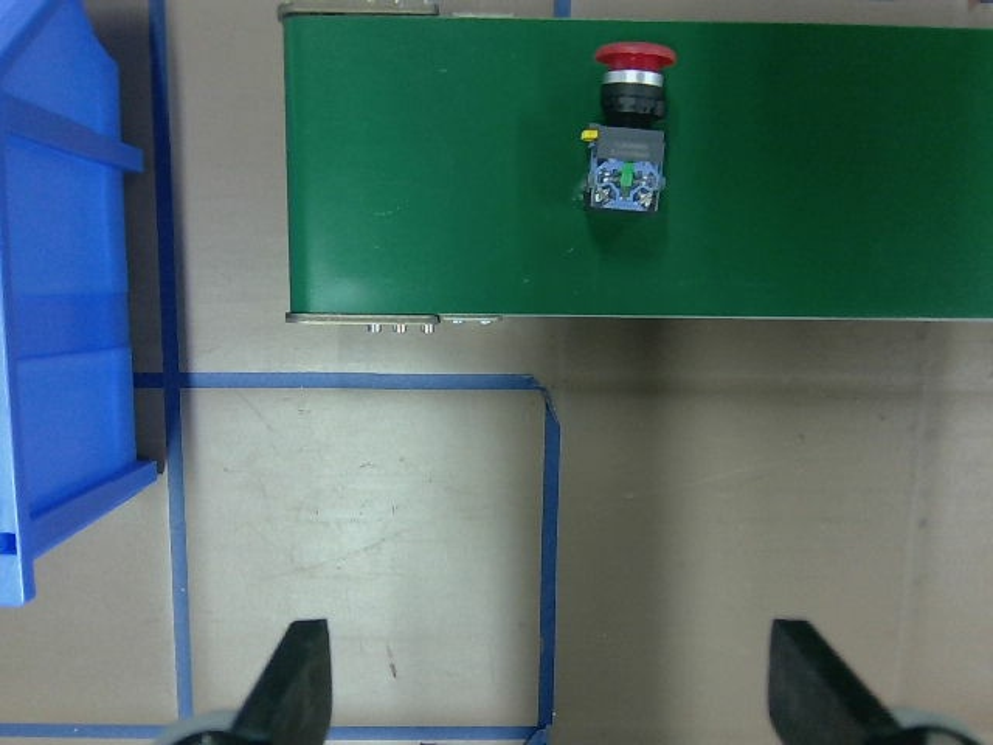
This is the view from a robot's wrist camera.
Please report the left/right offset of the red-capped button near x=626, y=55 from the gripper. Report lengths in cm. 4.8 cm to the right.
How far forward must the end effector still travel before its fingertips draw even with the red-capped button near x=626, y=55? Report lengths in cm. Approx. 22.3 cm.
